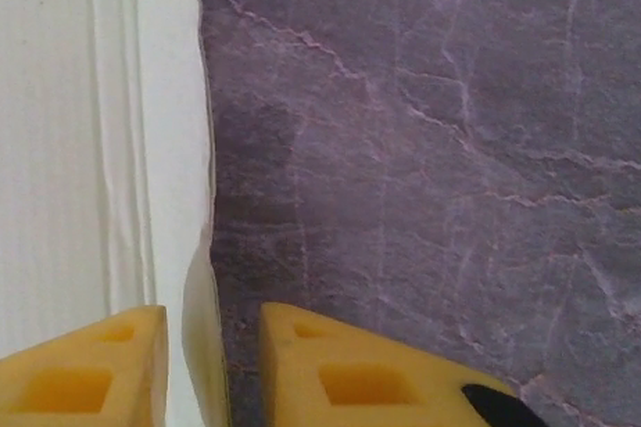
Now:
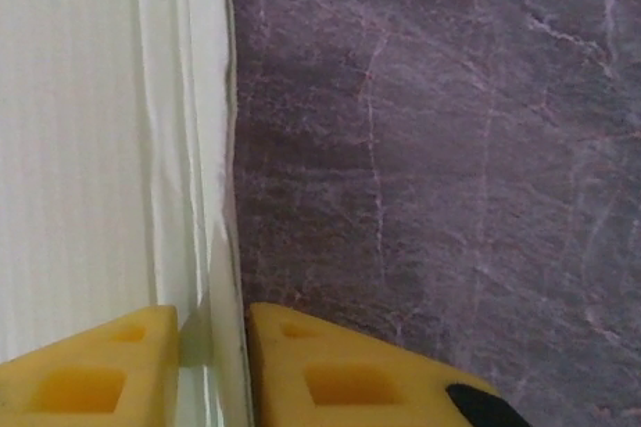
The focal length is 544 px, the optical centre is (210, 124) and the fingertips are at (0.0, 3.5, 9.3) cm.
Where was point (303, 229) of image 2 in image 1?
[246, 272]
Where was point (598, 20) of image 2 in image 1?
[458, 109]
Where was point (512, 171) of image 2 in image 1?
[402, 222]
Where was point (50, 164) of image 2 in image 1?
[25, 225]
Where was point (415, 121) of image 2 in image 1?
[330, 185]
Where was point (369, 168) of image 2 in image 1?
[296, 222]
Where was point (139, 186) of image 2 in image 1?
[98, 242]
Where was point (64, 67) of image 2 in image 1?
[38, 144]
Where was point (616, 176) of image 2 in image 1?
[476, 225]
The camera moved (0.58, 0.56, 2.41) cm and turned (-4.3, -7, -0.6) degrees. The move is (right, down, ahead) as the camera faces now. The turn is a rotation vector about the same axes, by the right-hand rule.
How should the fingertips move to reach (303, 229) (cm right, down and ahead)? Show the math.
Match in image 1: (246, 272)
Lens distortion: small
With the camera's turn undone = (246, 272) rotated by (4.3, 7, 0.6) degrees = (311, 232)
Parallax in x = 311 - 303 = 8 px, too small to triangulate
Estimated depth ≈ 9.4 cm
Right of the camera = (x - centre x) * depth / focal length = (303 - 210) * 9.4 / 544 = 1.6 cm
Down from the camera = (y - centre y) * depth / focal length = (229 - 124) * 9.4 / 544 = 1.8 cm
From the fingertips = (right, down, depth) - fingertips = (1.6, 1.8, 9.4) - (0.0, 3.5, 9.3) = (1.6, -1.7, 0.1) cm
Would the fingertips close on that exact spot? maybe
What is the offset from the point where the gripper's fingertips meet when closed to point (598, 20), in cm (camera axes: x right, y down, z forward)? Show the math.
Match in image 1: (458, 109)
Lens distortion: small
With the camera's turn undone = (458, 109) rotated by (4.3, 7, 0.6) degrees = (545, 69)
Parallax in x = 545 - 598 = -53 px
Pixels from centre = 545 - 210 = 335 px
Depth = (focal length * move right - pixels from centre * move ahead) / parallax = (544 * 0.58 - 335 * 2.41) / (-53) = (315.52 - 807.35) / (-53) = -491.83 / (-53) = 9.3 cm
Right of the camera = (x - centre x) * depth / focal length = (598 - 210) * 9.3 / 544 = 6.6 cm
Down from the camera = (y - centre y) * depth / focal length = (20 - 124) * 9.3 / 544 = -1.8 cm
From the fingertips = (right, down, depth) - fingertips = (6.6, -1.8, 9.3) - (0.0, 3.5, 9.3) = (6.6, -5.3, 0.0) cm
Would the fingertips close on that exact spot? no
